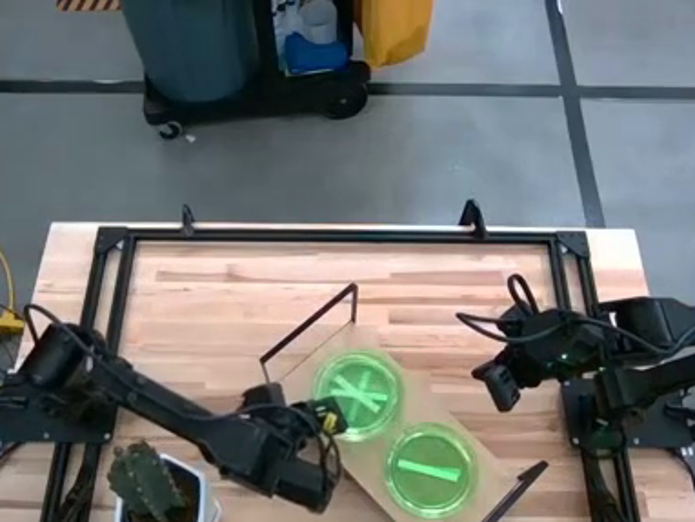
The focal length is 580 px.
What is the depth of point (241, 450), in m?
0.70
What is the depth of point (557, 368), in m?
0.76
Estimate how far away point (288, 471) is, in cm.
74.1
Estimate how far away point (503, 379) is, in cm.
74.3
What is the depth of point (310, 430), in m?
0.86
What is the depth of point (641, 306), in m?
0.68
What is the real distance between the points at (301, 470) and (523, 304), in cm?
37.2
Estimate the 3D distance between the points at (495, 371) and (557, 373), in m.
0.09
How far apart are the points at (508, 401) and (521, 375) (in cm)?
5.6
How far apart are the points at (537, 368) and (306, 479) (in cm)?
33.8
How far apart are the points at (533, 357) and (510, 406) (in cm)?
7.8
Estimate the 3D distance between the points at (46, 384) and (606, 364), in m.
0.68
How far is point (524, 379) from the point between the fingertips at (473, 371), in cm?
9.1
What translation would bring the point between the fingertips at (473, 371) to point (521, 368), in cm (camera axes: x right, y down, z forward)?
4.3, -1.2, -8.8
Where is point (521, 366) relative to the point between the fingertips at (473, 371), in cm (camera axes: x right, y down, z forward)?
4.2, -1.4, -8.8
